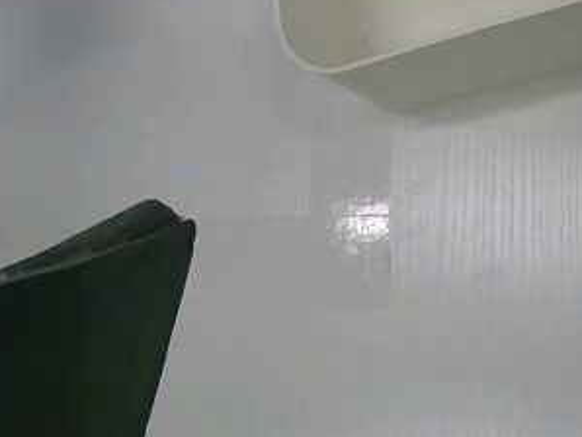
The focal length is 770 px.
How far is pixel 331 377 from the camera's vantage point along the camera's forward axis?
0.40 meters

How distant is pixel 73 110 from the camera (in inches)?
20.42

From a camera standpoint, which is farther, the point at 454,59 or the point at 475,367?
the point at 475,367

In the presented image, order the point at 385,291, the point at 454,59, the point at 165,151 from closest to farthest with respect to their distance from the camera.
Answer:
the point at 454,59, the point at 385,291, the point at 165,151

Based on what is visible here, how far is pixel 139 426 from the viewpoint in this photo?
13.5 centimetres

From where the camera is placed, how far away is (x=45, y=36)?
54.2 centimetres

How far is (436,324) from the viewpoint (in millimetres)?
377

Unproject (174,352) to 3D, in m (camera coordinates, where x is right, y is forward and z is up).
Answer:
(-0.062, 0.453, -0.073)

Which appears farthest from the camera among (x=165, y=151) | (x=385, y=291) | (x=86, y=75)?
(x=86, y=75)

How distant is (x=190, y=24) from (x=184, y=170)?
9.3 cm

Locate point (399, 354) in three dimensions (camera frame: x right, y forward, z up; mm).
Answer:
(54, 385, -66)

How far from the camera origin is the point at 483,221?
370 mm

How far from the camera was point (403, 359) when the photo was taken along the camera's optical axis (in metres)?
0.38

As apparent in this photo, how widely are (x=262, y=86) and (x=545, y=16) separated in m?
0.20

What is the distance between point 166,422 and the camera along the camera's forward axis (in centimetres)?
44.9

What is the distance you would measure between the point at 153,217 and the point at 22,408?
48 mm

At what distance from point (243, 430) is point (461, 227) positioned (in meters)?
0.16

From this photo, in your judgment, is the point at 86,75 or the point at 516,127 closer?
the point at 516,127

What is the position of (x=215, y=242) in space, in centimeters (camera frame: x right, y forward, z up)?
(-4.1, 44.8, -1.3)

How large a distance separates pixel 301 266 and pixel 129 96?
16.6 centimetres

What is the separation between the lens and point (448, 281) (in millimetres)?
376

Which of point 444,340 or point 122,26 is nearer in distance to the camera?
point 444,340

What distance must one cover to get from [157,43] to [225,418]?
0.23 metres
